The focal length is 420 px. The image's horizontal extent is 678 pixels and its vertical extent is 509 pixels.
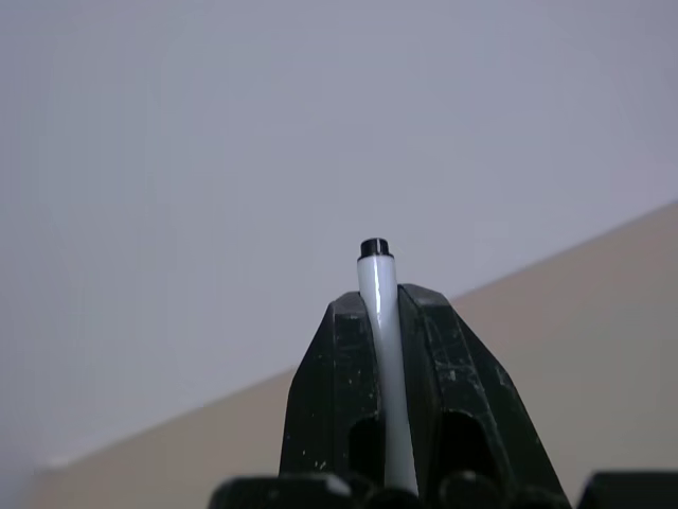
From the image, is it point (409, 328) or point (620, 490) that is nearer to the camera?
point (620, 490)

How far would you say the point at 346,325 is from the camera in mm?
76

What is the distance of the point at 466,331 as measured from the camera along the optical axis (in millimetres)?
74

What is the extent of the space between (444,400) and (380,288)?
37mm

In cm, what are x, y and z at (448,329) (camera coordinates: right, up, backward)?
(1.9, -1.3, -7.4)

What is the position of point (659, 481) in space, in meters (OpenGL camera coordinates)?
(0.041, -0.029, -0.053)

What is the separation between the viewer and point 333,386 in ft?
0.209

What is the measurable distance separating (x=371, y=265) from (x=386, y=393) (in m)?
0.029

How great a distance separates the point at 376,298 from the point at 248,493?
0.169ft

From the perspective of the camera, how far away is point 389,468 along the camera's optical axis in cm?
8.0

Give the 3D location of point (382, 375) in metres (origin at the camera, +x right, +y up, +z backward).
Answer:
(0.009, -0.025, -0.087)

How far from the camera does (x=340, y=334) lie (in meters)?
0.073

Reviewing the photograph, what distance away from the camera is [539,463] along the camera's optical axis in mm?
60

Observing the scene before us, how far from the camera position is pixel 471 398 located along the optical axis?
0.062 meters

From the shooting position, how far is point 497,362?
0.223ft

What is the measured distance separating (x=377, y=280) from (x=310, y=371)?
34mm

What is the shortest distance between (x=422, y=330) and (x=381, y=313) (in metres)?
0.018

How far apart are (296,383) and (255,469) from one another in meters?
0.410

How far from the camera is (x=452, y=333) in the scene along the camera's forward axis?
0.238ft
